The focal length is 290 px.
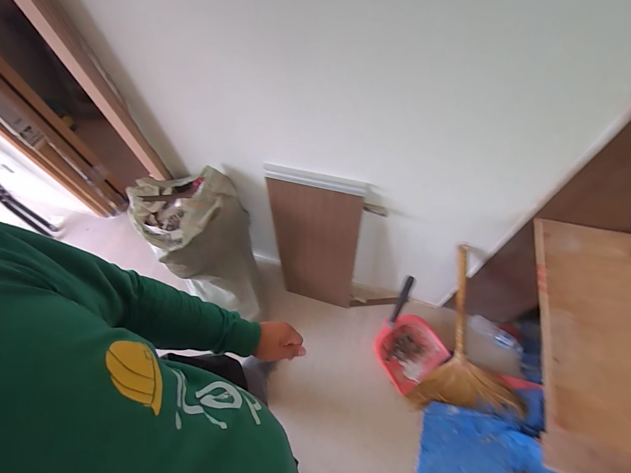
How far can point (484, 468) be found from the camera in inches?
41.43

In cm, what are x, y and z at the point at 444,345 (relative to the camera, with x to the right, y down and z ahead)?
(55.9, 47.7, 126.5)

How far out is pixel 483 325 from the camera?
1.268 meters

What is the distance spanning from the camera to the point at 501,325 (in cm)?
124.8

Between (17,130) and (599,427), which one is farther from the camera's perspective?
(17,130)

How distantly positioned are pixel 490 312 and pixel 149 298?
1277 millimetres

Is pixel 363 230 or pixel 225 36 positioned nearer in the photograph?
pixel 225 36

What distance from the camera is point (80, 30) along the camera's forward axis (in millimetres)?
658

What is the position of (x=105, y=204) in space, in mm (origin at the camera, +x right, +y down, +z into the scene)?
(-1203, -181, 1670)

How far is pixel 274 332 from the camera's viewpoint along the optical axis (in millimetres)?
572

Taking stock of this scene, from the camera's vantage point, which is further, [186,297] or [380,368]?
[380,368]

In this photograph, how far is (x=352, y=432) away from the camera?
1.130 meters

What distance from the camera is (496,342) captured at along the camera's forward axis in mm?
1235

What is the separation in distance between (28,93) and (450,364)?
6.809 ft

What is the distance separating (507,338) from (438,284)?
1.267ft

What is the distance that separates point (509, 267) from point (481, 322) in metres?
0.453

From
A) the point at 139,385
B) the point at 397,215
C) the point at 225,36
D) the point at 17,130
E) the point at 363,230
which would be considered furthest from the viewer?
the point at 17,130

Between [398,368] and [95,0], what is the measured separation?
1.435 m

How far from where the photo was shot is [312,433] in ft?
3.778

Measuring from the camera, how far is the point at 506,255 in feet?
2.896

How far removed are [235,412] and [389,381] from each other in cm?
106.7

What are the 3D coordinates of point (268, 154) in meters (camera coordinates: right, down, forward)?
(-0.142, -0.246, 0.876)

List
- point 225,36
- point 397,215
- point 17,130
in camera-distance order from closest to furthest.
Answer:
point 225,36 < point 397,215 < point 17,130
